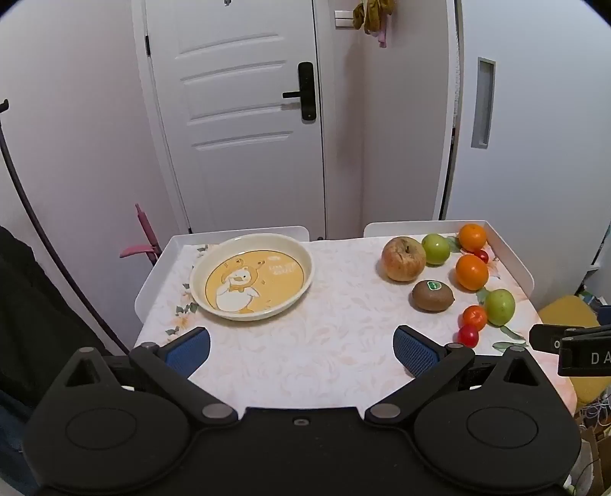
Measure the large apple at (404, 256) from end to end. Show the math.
True size ≈ 7.0 cm
Edges: (404, 236), (404, 281)
Apparent size = 281 − 236 = 45 px
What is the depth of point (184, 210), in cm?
143.3
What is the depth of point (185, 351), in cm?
11.9
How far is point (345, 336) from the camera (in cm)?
36.5
